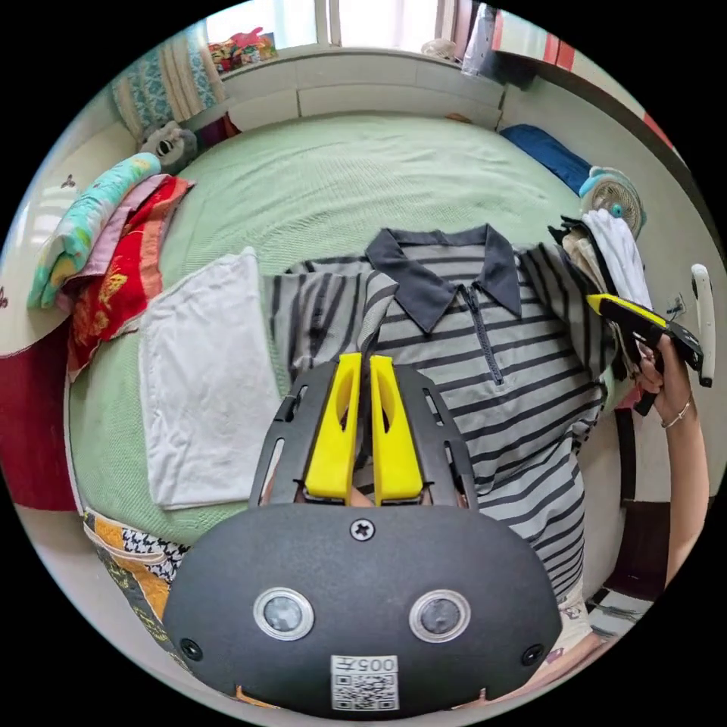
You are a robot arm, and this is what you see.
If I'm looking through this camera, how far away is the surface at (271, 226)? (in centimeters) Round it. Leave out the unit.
32

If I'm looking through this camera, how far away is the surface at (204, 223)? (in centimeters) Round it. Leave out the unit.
35

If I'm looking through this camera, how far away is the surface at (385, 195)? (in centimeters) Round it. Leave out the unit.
34

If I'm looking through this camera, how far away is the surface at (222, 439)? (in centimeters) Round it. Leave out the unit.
24

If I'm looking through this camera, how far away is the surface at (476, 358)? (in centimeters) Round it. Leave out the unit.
26

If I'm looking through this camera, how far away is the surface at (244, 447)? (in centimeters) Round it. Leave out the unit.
24

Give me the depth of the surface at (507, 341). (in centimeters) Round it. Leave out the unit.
27

